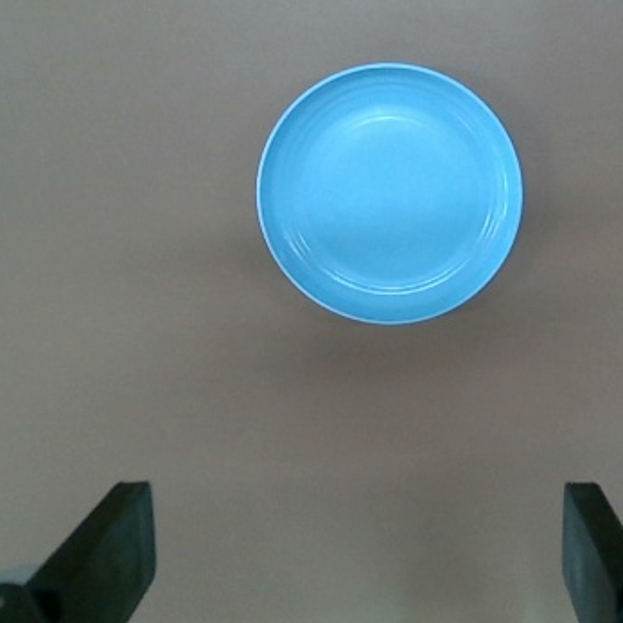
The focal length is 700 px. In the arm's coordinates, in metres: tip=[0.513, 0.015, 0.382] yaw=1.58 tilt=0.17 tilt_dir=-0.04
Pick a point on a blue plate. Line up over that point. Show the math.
Blue plate: pixel (388, 191)
Spot straight below the gripper: (394, 185)
Error right in the image ≈ -0.004 m
Error up in the image ≈ -0.005 m
Image right, in the arm's axes = (cos(yaw), sin(yaw)) = (cos(1.58), sin(1.58)) = (-0.009, 1.000)
Image up, in the arm's axes = (-sin(yaw), cos(yaw)) = (-1.000, -0.009)
Move = error right × image right + error up × image up = -0.004 × (-0.009, 1.000) + (-0.005) × (-1.000, -0.009) = (0.005, -0.004) m
Goal = tip + move = (0.513, 0.015) + (0.005, -0.004) = (0.518, 0.011) m
Length of the move = √(0.005² + (-0.004)²) = 0.006 m
Lined up before moving (within 0.02 m)? 0.006 < 0.02, so yes
